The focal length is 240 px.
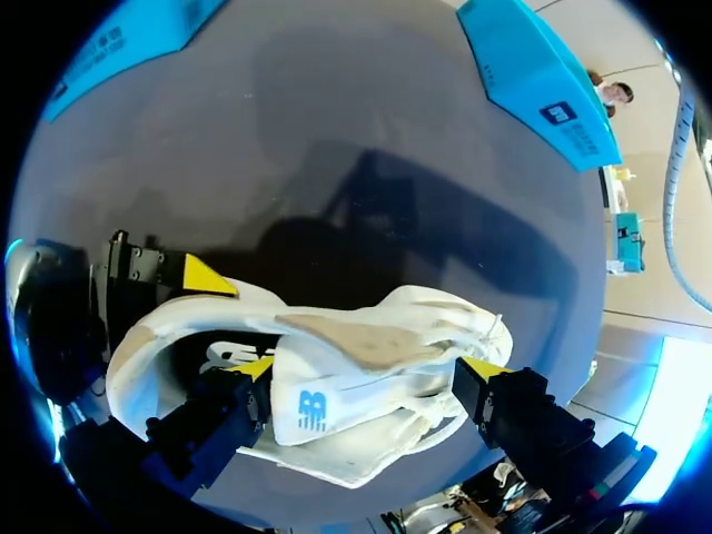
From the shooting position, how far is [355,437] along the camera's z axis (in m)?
0.096

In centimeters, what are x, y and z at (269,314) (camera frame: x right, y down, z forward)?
(-4.1, 1.6, 8.7)

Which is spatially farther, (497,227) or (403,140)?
(497,227)

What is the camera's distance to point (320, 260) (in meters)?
0.177

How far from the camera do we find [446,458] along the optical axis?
0.821ft

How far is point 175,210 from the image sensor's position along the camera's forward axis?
0.430ft

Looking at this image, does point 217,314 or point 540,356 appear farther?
point 540,356

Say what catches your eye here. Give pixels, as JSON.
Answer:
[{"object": "beige strip", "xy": [367, 337]}]

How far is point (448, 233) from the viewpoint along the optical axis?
218 millimetres

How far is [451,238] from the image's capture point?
8.64 inches

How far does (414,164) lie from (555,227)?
0.294 metres

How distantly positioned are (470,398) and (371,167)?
18.2 cm

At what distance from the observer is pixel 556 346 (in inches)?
13.29

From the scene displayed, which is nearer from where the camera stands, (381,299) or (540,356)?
(381,299)

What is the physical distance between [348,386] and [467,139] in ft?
0.887

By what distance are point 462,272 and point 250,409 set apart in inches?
8.51

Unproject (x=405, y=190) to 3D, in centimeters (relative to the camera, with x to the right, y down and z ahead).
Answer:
(3.0, -7.4, 19.9)

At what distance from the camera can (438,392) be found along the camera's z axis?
125 millimetres
